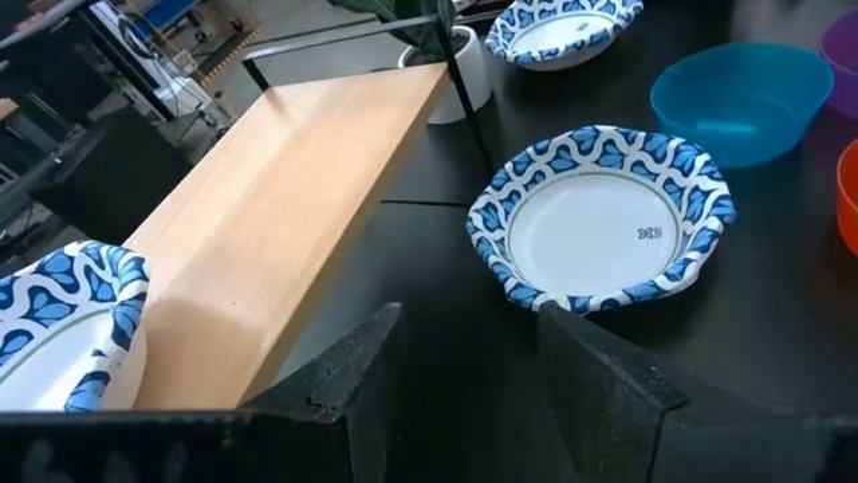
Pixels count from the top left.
Input: State which side of the image the patterned bowl near (599, 215) should be moved toward to align with the gripper.
A) left
B) right
Output: A
Input: right or left: gripper position relative to the white blue-rimmed bowl near (73, 341) in the photo?
A) left
B) right
Output: B
Input: Which way does the patterned bowl near (599, 215) need to move relative to the camera to reach the white blue-rimmed bowl near (73, 341), farther or closer?
A) closer
B) farther
Output: A
Input: Direction in the image for moving the patterned bowl near (599, 215) to the white blue-rimmed bowl near (73, 341)? Choose up or down.
A) up
B) down
Output: B
